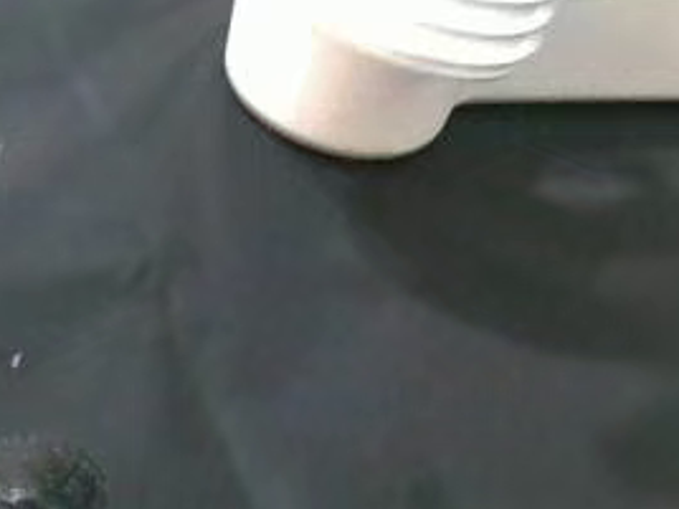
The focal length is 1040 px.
What's the difference between how far the point at 371,386 is and how far the point at 46,502 is from the camera, in centimeters? -> 9.4 cm.
I need the actual distance from the point at 277,373 to the point at 571,467, not the on-screen one. Answer in centimeters. -> 5.4 cm.
I'd like the distance from the camera to the point at 282,373. Answer in centimeters. -> 17.6 cm.
Compute the depth of the point at 619,317 in camera coordinates. Answer in centimeters. -> 21.1 cm.
i need the depth for the point at 462,363
Answer in centimeters. -> 18.9 cm.
Based on this photo, what's the distance between the point at 619,317 and the point at 462,363, in centimeters? -> 4.2 cm.
In three-dimensional space, how far apart are the point at 371,386 and the point at 46,502, in centimeters? -> 9.8 cm.
